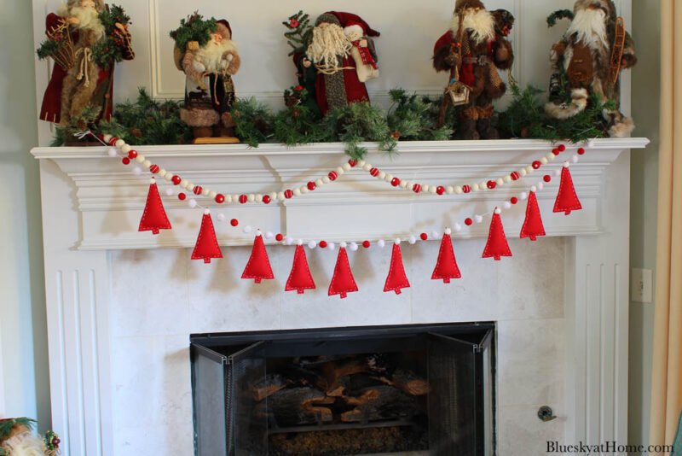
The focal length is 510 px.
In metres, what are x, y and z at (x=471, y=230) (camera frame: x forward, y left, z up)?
(1.64, -0.42, -0.01)

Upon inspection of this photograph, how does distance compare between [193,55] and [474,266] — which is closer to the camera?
[193,55]

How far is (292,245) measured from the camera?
5.47 feet

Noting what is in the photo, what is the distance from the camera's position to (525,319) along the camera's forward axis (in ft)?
5.82

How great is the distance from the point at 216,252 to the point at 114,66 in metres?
0.66

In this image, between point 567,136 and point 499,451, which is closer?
point 567,136

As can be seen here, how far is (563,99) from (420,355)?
99cm

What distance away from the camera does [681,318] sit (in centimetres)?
148

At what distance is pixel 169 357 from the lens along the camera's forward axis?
167 cm

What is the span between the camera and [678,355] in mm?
1493

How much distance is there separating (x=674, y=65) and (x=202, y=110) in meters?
1.40

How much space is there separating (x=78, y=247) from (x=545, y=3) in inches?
66.6

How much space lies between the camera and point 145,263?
5.41ft

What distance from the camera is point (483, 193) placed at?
162 cm

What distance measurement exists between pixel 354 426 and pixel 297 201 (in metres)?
0.93

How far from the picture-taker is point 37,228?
163cm

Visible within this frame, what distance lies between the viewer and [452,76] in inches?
59.9

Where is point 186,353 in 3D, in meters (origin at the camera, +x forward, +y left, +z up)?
(1.68, 0.51, -0.41)

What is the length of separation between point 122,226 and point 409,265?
0.93 meters

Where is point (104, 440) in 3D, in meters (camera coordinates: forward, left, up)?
(1.62, 0.75, -0.68)

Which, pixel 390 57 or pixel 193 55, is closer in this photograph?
pixel 193 55
